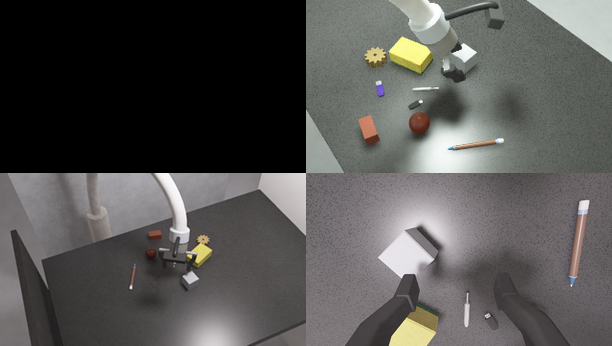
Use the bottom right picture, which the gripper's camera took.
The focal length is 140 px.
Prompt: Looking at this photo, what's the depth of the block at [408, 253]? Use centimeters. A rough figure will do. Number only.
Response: 15

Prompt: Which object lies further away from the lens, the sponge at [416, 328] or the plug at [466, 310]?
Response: plug

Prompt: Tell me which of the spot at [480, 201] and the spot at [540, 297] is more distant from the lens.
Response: spot at [540, 297]

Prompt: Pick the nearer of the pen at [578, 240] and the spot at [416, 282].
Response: spot at [416, 282]

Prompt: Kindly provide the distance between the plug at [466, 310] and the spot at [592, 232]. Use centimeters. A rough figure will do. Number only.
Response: 20

